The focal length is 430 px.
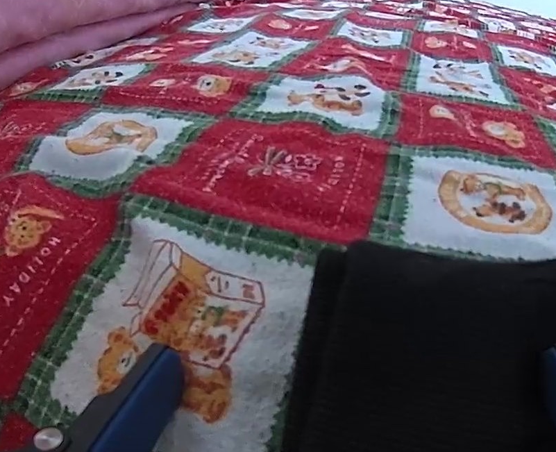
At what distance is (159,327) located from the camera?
4.93 inches

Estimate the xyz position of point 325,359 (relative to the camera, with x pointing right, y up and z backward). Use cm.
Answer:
(1.2, -3.6, -11.0)

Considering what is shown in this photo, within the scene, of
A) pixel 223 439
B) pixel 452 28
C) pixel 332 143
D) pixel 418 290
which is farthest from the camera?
pixel 452 28

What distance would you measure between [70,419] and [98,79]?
0.931ft

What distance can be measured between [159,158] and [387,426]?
162 mm

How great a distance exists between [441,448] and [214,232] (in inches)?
4.11

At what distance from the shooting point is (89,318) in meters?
0.130

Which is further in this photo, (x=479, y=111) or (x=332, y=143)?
(x=479, y=111)

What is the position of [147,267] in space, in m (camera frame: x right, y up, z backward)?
(-0.046, -0.014, -0.143)

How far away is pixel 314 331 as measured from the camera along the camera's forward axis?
11.6 cm

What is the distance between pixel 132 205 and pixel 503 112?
247 millimetres

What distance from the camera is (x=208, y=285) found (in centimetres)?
13.6

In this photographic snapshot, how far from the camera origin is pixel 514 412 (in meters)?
0.090

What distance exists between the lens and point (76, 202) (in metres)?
0.172

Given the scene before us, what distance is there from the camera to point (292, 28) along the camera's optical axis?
0.484 m

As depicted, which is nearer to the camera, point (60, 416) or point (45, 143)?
point (60, 416)

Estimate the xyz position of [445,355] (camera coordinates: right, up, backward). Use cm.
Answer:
(4.4, -3.5, -10.4)

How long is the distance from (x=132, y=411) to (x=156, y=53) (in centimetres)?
37.1

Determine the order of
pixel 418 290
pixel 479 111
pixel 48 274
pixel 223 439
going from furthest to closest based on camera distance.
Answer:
pixel 479 111
pixel 48 274
pixel 418 290
pixel 223 439

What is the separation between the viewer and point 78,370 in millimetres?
116

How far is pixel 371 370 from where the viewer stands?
106mm

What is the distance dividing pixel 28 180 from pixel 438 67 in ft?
1.156

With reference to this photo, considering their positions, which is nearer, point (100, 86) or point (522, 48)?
point (100, 86)
